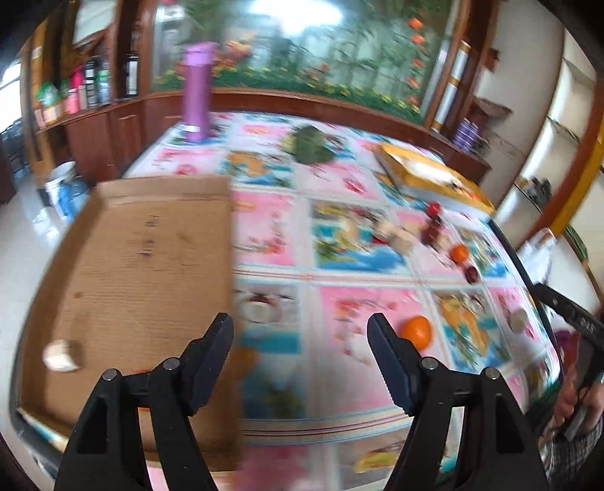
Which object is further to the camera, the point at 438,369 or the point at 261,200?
the point at 261,200

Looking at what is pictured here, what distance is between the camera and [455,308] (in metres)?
0.246

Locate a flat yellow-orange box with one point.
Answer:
(434, 179)

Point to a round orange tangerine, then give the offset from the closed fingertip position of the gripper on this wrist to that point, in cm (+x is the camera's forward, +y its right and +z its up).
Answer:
(416, 331), offset (5.5, 10.6, -3.6)

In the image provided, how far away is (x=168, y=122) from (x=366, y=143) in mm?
1210

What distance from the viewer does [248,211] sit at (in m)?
0.294

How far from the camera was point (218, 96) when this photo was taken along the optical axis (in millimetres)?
1008

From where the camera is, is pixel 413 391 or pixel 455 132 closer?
pixel 413 391

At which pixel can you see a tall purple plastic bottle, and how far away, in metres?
(197, 93), 0.345 metres

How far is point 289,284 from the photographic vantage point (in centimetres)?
23.0

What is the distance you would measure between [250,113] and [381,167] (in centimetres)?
37.9

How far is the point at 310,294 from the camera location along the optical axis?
8.90 inches

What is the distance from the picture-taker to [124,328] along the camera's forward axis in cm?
15.4

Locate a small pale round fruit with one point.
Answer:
[61, 356]

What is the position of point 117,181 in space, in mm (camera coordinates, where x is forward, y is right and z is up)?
(240, -260, 102)

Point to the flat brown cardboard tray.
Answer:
(151,264)

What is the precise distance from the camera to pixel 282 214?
0.986 ft

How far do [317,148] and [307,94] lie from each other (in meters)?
0.982

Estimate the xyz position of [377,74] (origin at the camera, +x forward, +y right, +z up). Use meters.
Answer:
(1.048, 0.467, 1.097)

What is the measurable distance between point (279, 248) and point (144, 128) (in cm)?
145.6

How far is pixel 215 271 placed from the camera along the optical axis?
218 mm

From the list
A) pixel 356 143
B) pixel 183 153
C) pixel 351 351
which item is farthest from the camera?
pixel 356 143
